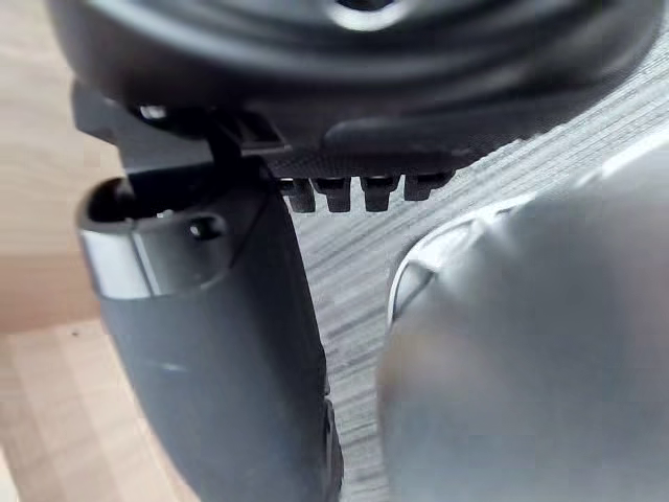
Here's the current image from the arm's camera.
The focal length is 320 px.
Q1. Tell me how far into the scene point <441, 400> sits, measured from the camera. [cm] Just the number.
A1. 11.7

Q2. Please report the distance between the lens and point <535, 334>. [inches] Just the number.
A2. 4.2

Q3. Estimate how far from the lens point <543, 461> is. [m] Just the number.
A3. 0.104

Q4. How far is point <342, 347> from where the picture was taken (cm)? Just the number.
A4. 65.3

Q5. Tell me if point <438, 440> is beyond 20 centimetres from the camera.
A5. no

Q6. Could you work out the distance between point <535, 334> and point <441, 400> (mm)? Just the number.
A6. 41

